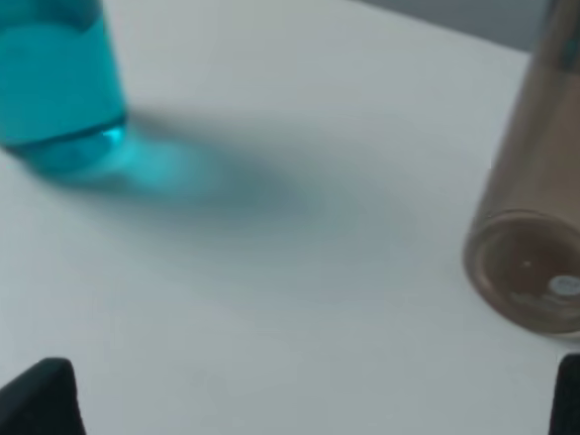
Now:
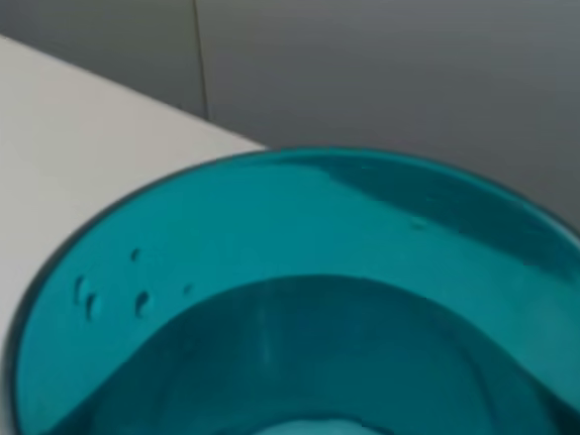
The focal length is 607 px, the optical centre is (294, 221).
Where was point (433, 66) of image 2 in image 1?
out of view
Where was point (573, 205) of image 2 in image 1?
out of view
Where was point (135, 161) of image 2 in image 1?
out of view
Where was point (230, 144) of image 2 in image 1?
out of view
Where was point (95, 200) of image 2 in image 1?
out of view
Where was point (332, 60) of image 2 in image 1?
out of view
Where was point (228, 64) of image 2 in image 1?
out of view
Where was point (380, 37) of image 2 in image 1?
out of view
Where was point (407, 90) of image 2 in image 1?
out of view
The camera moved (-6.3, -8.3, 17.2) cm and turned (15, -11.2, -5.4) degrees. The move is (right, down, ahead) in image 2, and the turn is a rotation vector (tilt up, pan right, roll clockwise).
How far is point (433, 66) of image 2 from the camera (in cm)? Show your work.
In image 1: out of view, so can't triangulate
Depth ≈ 41.0 cm
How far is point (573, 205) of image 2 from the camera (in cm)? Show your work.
In image 1: out of view, so can't triangulate
Depth ≈ 40.8 cm
